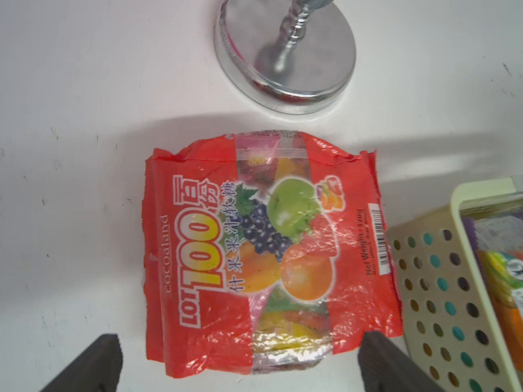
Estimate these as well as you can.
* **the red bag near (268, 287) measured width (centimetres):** 17
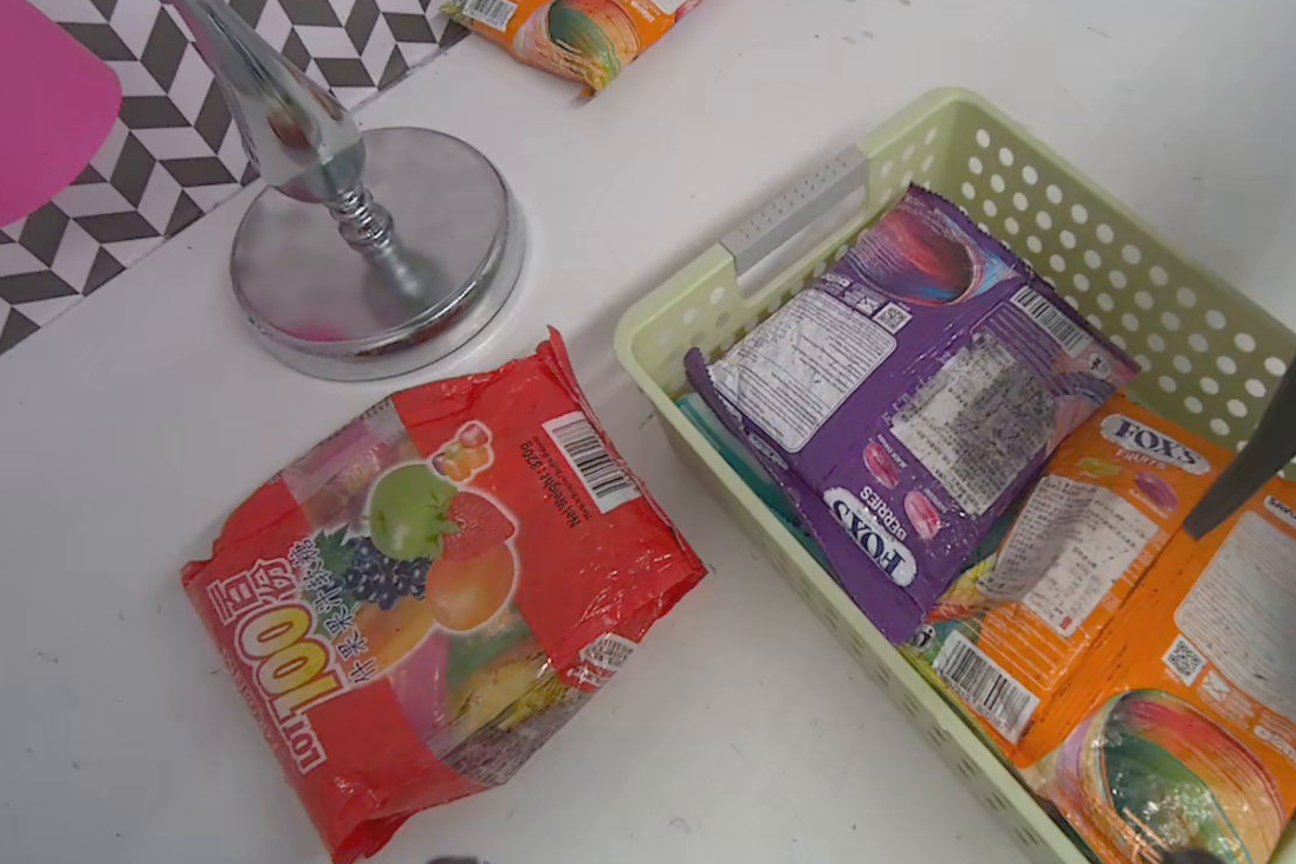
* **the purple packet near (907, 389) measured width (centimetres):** 15
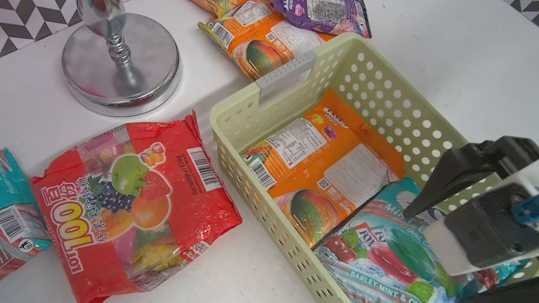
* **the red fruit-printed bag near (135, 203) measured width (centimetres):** 16
